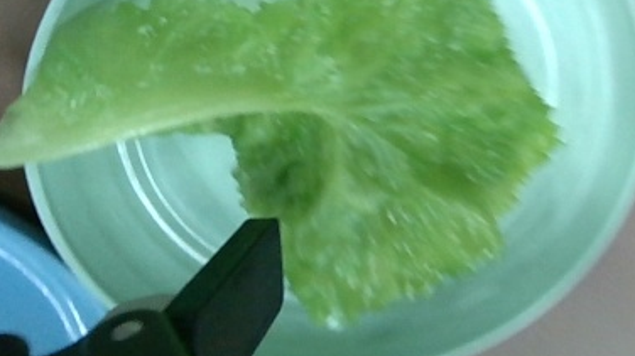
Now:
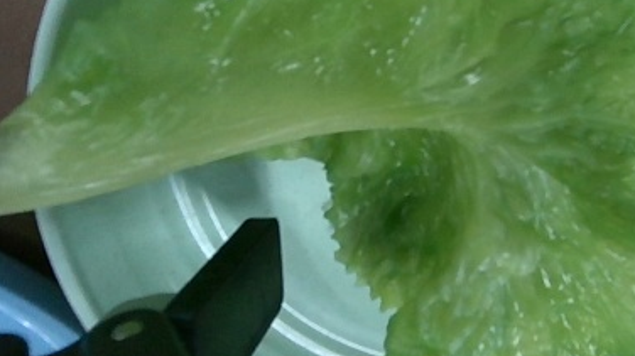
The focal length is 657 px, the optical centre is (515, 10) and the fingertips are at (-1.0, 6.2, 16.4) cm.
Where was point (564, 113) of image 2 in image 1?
[401, 102]
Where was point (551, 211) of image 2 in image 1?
[391, 169]
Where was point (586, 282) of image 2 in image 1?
[420, 219]
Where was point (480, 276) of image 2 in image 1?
[337, 211]
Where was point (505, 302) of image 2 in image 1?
[360, 233]
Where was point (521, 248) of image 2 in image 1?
[366, 193]
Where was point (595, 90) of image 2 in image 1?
[423, 86]
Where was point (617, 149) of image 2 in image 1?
[440, 127]
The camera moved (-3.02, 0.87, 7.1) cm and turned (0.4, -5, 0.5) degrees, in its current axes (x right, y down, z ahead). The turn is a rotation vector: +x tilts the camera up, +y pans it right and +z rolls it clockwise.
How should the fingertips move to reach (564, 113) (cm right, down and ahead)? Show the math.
Same point in image 1: (401, 102)
Lens distortion: small
Corrected for the turn = (401, 102) rotated by (-0.4, 5, -0.5) degrees = (460, 106)
Parallax in x = 460 - 564 = -104 px
Pixels from centre = 460 - 515 = -55 px
Depth = (focal length · move right - pixels from centre · move ahead) / parallax = (657 · (-3.02) - (-55) · 7.1) / (-104) = (-1984.14 - (-390.5)) / (-104) = -1593.64 / (-104) = 15.3 cm
Right of the camera = (x - centre x) · depth / focal length = (564 - 515) · 15.3 / 657 = 1.1 cm
Down from the camera = (y - centre y) · depth / focal length = (113 - 10) · 15.3 / 657 = 2.4 cm
From the fingertips = (right, down, depth) - fingertips = (1.1, 2.4, 15.3) - (-1.0, 6.2, 16.4) = (2.1, -3.8, -1.1) cm
Between the fingers? no
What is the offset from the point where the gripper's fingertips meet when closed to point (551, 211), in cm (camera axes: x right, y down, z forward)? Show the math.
Same point in image 1: (391, 169)
Lens distortion: small
Corrected for the turn = (391, 169) rotated by (-0.4, 5, -0.5) degrees = (451, 173)
Parallax in x = 451 - 551 = -100 px
Pixels from centre = 451 - 515 = -64 px
Depth = (focal length · move right - pixels from centre · move ahead) / parallax = (657 · (-3.02) - (-64) · 7.1) / (-100) = (-1984.14 - (-454.4)) / (-100) = -1529.74 / (-100) = 15.3 cm
Right of the camera = (x - centre x) · depth / focal length = (551 - 515) · 15.3 / 657 = 0.8 cm
Down from the camera = (y - centre y) · depth / focal length = (211 - 10) · 15.3 / 657 = 4.7 cm
From the fingertips = (right, down, depth) - fingertips = (0.8, 4.7, 15.3) - (-1.0, 6.2, 16.4) = (1.8, -1.5, -1.1) cm
Between the fingers? maybe
